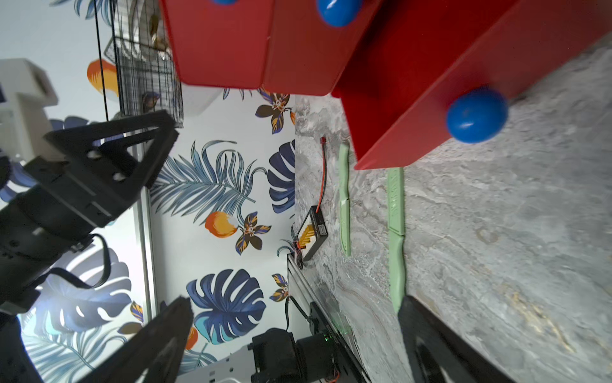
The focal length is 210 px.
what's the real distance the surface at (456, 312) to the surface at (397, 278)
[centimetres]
5.9 centimeters

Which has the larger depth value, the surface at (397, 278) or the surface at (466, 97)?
the surface at (397, 278)

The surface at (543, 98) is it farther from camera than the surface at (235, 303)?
no

